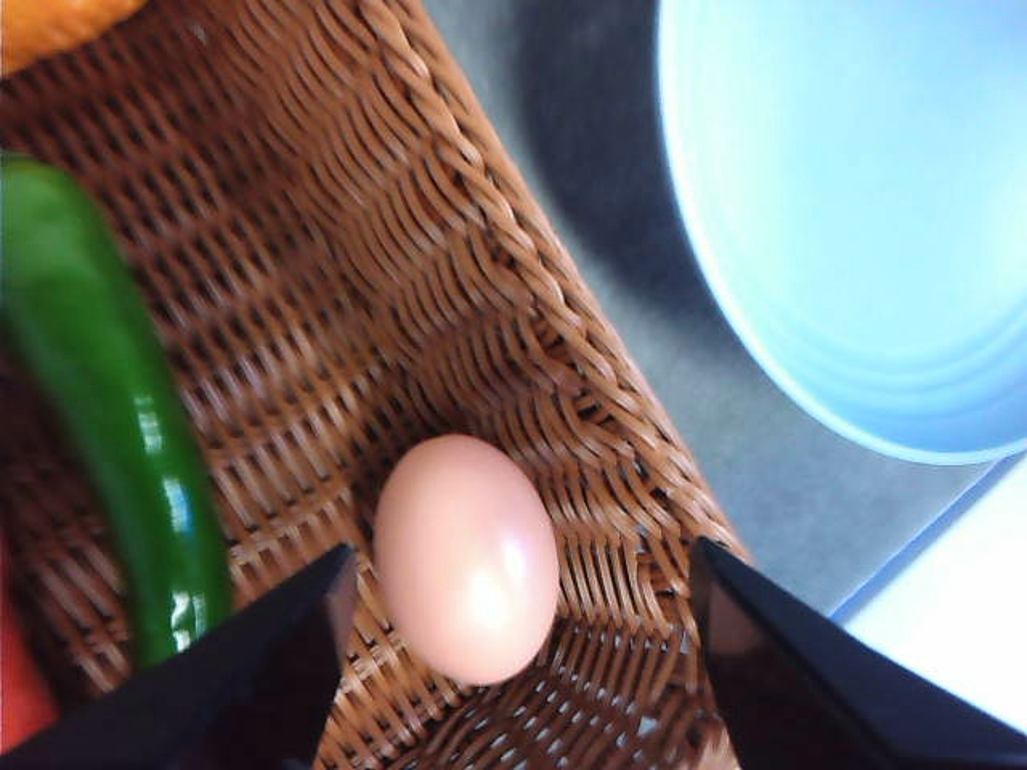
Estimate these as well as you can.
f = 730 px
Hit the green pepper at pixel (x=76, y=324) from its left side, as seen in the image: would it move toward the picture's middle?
yes

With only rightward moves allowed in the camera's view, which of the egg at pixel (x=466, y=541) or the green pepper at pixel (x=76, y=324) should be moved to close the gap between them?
the green pepper

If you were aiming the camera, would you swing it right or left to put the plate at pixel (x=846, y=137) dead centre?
right

